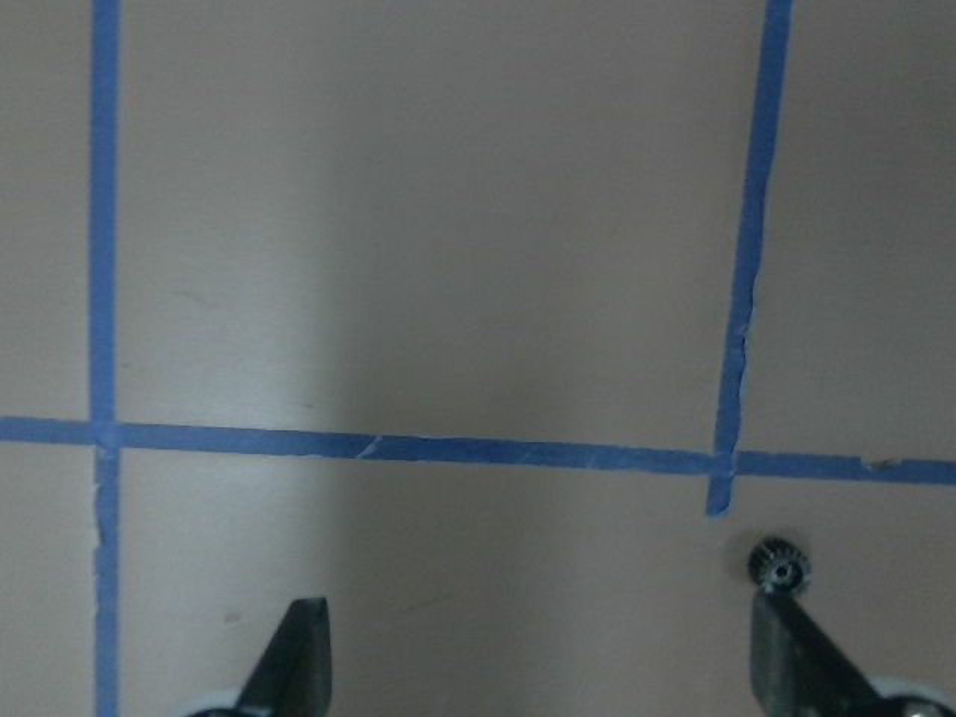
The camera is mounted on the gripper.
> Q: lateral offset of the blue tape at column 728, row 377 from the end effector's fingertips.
8.3 cm right
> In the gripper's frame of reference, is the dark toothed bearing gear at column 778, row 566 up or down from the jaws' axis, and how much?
3.8 cm down
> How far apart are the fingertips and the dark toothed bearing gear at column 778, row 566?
15.9 cm
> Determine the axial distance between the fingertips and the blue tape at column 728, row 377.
11.6 cm
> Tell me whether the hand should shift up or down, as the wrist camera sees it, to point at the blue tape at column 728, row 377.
Up
